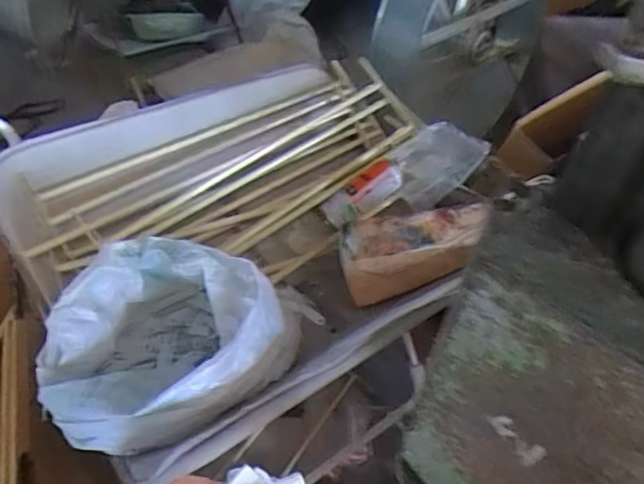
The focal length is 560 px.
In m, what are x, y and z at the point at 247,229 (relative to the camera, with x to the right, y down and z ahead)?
(-0.135, -0.023, 1.013)

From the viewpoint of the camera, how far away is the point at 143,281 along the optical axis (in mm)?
787

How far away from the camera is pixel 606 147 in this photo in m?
0.147

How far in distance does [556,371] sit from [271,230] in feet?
2.900

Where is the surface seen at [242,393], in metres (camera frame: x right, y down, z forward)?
(-0.098, 0.188, 0.690)

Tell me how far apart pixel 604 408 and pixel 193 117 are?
1.107 metres

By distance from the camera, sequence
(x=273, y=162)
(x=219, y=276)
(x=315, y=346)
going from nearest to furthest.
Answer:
1. (x=219, y=276)
2. (x=315, y=346)
3. (x=273, y=162)

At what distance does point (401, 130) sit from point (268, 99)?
0.290m

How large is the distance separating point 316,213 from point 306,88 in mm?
319

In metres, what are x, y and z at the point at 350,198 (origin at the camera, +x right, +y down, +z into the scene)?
(0.055, -0.082, 1.058)

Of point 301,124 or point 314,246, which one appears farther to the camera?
point 301,124

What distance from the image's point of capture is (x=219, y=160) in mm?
1042

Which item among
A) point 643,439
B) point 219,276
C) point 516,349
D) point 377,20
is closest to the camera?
point 643,439

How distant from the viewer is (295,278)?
981 mm

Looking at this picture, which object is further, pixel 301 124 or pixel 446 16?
pixel 446 16

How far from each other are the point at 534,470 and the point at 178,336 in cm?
73.2

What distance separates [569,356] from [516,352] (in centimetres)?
1.7

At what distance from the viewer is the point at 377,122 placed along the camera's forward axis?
1.230 meters

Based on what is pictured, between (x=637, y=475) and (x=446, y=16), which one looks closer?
(x=637, y=475)

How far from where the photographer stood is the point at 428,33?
1730 millimetres

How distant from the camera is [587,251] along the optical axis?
0.497 ft

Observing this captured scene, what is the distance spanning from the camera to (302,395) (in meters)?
0.648

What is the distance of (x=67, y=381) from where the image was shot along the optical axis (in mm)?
675
